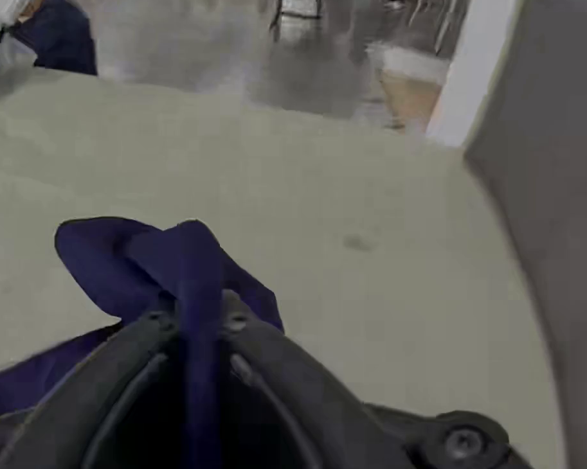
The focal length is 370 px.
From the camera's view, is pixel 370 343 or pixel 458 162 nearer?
pixel 370 343

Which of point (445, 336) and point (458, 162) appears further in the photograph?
point (458, 162)

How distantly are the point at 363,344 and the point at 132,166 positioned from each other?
380mm

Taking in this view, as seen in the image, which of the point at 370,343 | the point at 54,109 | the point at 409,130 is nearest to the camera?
the point at 370,343

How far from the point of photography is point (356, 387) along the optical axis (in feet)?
1.120

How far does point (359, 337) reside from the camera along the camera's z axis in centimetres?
38.3

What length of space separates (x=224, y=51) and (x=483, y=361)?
2.598m

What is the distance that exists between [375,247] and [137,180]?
0.331 metres

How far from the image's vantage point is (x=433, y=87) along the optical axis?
8.865ft

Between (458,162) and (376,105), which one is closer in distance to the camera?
(458,162)

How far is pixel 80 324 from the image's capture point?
11.89 inches

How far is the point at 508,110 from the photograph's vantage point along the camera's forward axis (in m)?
0.524

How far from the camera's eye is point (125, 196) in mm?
432

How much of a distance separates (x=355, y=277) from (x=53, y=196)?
0.389 metres

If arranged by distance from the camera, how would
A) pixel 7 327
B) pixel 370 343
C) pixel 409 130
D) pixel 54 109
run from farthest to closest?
pixel 409 130, pixel 54 109, pixel 370 343, pixel 7 327

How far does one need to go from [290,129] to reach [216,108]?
0.486ft

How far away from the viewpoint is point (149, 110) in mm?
601

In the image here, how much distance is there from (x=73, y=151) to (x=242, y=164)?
0.261m

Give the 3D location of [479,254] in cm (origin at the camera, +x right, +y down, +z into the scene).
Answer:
(27.9, 4.4, 51.9)

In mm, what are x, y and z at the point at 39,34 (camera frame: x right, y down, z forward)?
(-652, -501, 682)

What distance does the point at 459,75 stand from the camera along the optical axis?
0.964 metres

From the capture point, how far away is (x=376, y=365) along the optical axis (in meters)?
0.363

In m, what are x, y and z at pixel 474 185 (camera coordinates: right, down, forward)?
(0.330, -0.069, 0.624)
